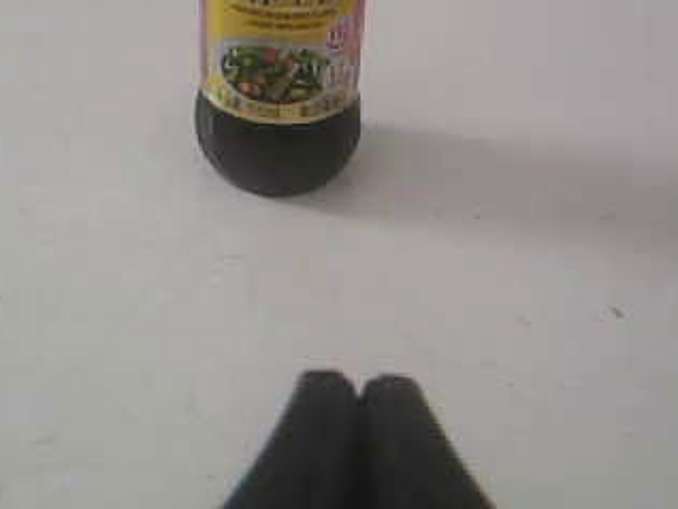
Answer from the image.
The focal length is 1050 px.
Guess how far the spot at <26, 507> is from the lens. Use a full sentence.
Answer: The z-distance from the camera to the spot at <26, 507> is 12 inches.
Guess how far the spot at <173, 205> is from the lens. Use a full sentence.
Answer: The z-distance from the camera to the spot at <173, 205> is 16 inches.
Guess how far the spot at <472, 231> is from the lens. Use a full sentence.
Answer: The z-distance from the camera to the spot at <472, 231> is 16 inches.
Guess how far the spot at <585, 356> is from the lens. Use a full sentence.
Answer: The z-distance from the camera to the spot at <585, 356> is 14 inches.
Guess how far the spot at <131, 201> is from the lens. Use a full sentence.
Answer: The z-distance from the camera to the spot at <131, 201> is 16 inches.
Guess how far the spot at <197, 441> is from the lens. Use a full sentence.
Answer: The z-distance from the camera to the spot at <197, 441> is 13 inches.
